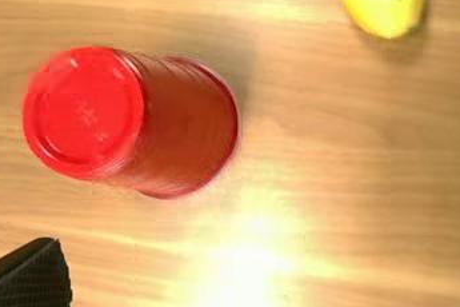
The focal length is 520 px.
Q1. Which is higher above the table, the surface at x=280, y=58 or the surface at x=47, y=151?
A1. surface at x=47, y=151

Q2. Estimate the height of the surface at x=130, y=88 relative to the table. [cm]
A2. 11.1

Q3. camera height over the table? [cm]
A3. 34.0

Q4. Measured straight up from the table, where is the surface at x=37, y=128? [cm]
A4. 11.2

